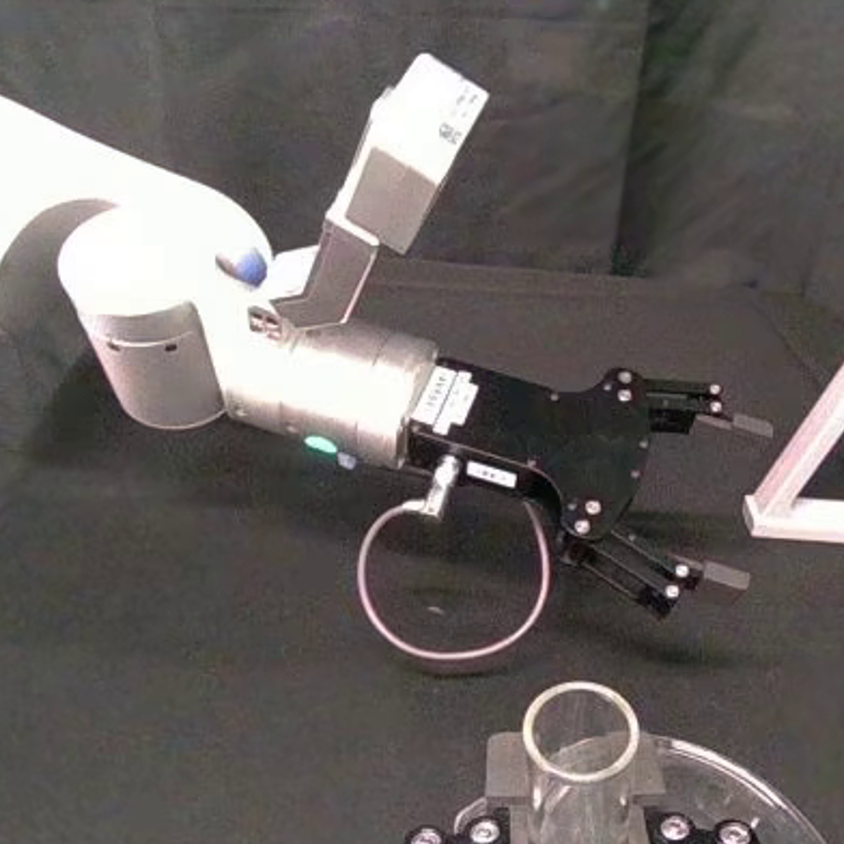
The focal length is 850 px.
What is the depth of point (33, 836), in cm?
31.3
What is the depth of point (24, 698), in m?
0.357
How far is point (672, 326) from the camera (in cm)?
70.4
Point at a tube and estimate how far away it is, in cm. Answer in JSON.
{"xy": [573, 799], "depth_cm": 14.1}
